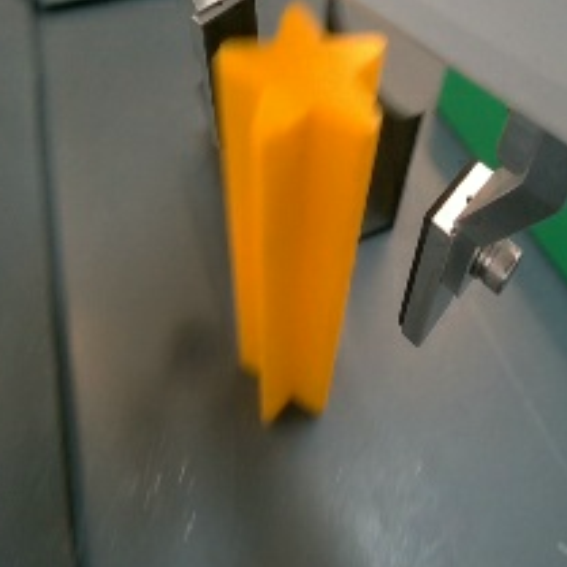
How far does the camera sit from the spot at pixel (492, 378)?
25.0cm
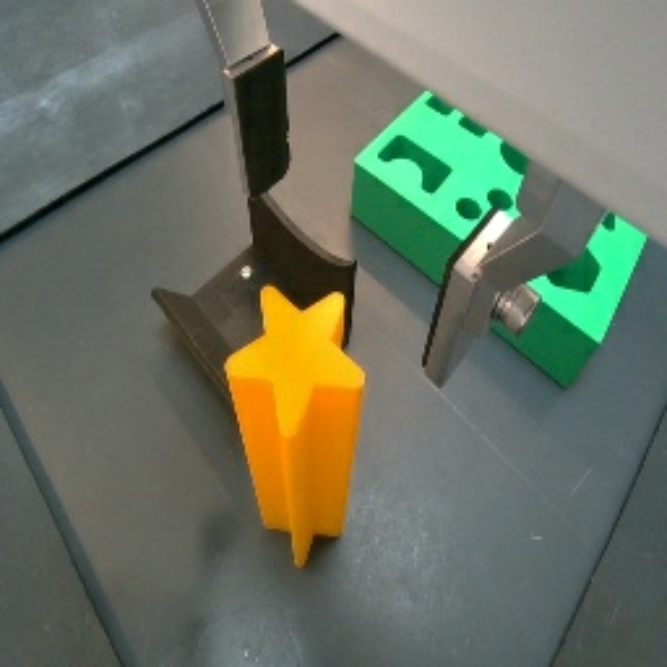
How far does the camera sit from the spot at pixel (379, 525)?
27.8cm
